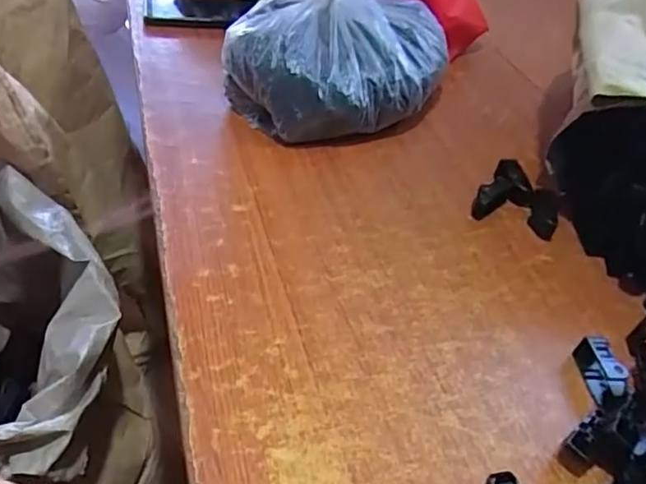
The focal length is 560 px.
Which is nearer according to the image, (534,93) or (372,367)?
(372,367)

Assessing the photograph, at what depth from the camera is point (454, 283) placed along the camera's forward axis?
18.60 inches

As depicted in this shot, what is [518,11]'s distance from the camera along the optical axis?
1198mm

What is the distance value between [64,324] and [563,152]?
521 mm

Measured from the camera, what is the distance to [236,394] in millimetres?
363

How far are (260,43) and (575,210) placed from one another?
341mm

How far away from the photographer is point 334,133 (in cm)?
56.8

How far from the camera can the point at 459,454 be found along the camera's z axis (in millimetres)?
360

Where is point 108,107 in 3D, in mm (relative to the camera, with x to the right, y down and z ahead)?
(-390, -245, 997)

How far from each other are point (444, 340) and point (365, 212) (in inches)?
5.64

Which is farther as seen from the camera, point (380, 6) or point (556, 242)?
point (380, 6)

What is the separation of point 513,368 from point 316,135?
288mm

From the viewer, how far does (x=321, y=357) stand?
1.294 feet

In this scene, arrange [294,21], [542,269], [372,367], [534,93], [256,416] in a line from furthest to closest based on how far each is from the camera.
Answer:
[534,93] > [294,21] > [542,269] > [372,367] > [256,416]

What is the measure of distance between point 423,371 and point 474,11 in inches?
20.72

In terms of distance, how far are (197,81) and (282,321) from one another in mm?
331

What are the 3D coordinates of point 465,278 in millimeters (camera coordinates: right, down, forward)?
(118, 30, 477)

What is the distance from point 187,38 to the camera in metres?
0.700

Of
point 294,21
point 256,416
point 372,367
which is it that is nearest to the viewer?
point 256,416

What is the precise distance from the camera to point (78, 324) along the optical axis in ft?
1.824

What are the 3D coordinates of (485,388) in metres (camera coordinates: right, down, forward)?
(0.113, 0.102, 0.400)

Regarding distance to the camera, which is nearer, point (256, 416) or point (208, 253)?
point (256, 416)

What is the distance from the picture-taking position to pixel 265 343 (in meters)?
0.393
